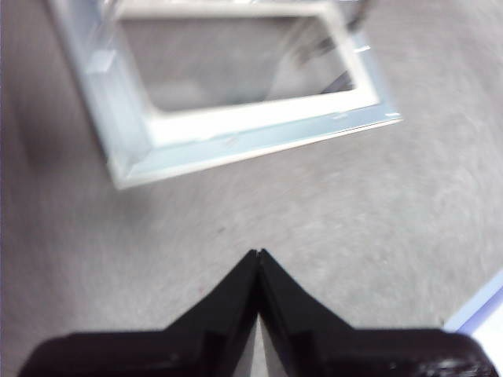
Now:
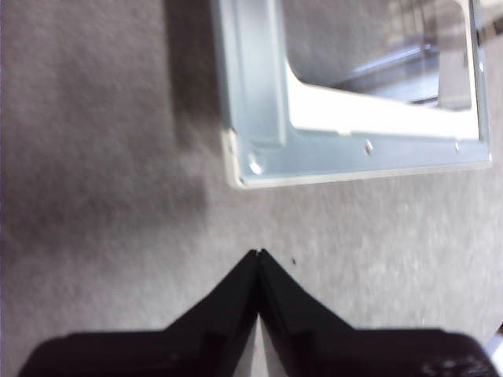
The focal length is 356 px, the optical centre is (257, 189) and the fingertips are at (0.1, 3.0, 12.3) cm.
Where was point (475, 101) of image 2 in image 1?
[362, 77]
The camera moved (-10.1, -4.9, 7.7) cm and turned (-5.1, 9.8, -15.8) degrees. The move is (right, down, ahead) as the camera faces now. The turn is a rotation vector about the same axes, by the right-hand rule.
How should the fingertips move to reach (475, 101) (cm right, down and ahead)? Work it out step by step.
In image 1: (362, 77)
Lens distortion: small
Corrected for the turn = (362, 77) rotated by (5.1, -9.8, 15.8) degrees = (331, 72)
Disparity in x = 331 - 475 = -144 px
Pixels from centre = 331 - 257 = 74 px
Depth = (focal length * move right - pixels from centre * move ahead) / disparity = (356 * (-10.1) - 74 * 7.7) / (-144) = (-3595.6 - 569.8) / (-144) = -4165.4 / (-144) = 28.9 cm
Right of the camera: about 17.5 cm
Down from the camera: about -7.1 cm
From the fingertips = (right, down, depth) - fingertips = (17.5, -7.1, 28.9) - (0.1, 3.0, 12.3) = (17.4, -10.1, 16.6) cm
Would closing now pinch that exact spot? no
